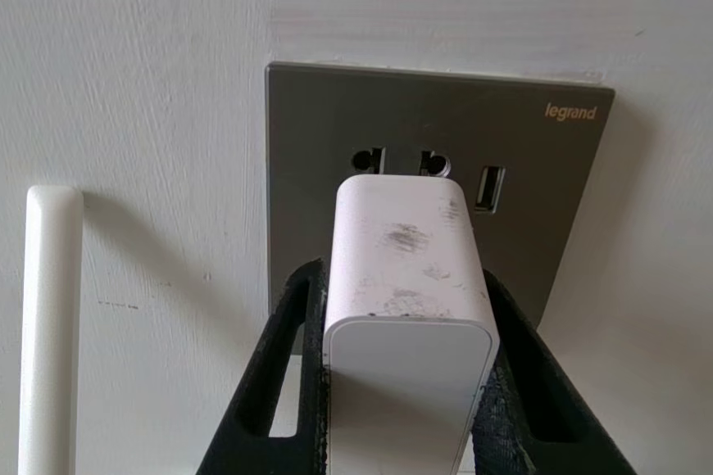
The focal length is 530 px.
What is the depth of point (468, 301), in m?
0.096
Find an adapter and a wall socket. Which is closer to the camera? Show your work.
Adapter: at (407, 327), depth ≈ 9.3 cm
Wall socket: at (542, 214), depth ≈ 15.0 cm
Compare the depths: 9.3 < 15.0
Closer to the camera: adapter
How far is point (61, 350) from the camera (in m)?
0.148
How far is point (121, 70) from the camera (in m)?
0.136
